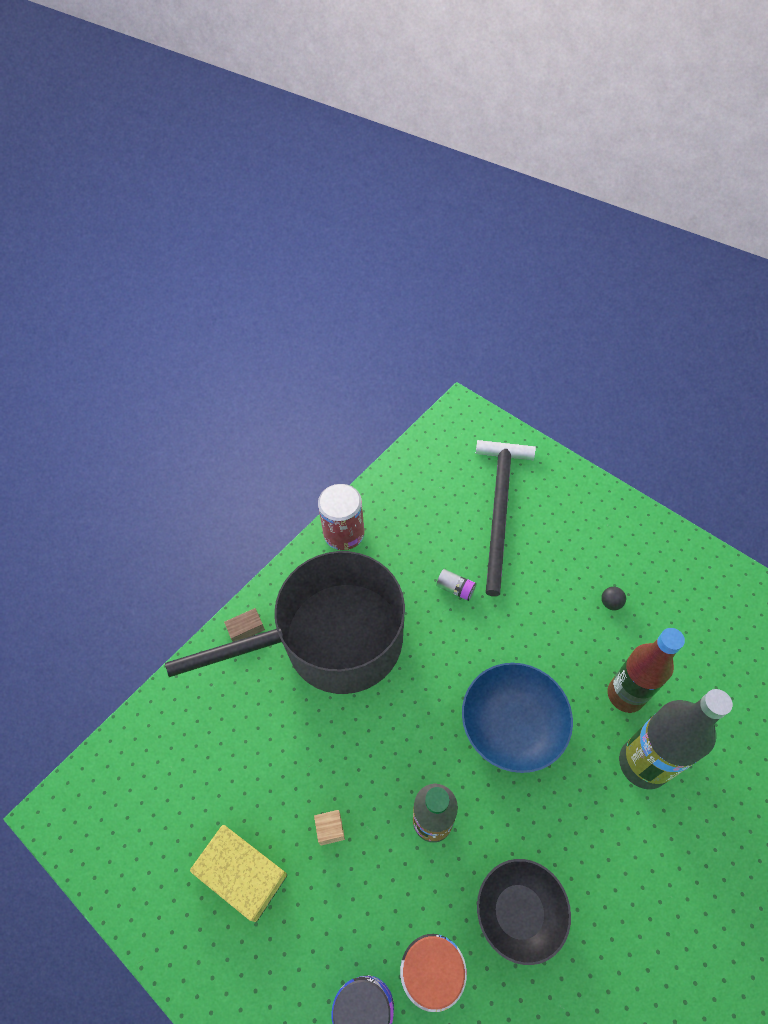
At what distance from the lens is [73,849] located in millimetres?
1046

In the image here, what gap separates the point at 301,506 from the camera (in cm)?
228.8

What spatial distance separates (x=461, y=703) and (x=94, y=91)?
12.339 ft

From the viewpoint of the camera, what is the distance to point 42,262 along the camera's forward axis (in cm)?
293.1

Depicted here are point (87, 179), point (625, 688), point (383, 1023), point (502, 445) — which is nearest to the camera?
point (383, 1023)

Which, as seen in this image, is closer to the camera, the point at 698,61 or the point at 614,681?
the point at 614,681

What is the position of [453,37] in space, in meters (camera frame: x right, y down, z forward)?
(0.277, -1.893, 2.899)

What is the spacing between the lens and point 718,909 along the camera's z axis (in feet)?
3.24

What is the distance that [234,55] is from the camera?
3.59 metres

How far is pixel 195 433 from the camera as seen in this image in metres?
2.45

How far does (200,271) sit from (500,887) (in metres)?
2.55

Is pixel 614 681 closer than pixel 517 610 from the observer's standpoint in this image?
Yes

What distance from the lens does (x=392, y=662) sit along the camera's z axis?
1150 mm

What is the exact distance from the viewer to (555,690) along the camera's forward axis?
3.649 ft

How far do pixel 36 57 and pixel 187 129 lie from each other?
1.13 m

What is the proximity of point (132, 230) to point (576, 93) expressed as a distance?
1.85 meters

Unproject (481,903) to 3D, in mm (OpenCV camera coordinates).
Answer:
(130, 524, 972)
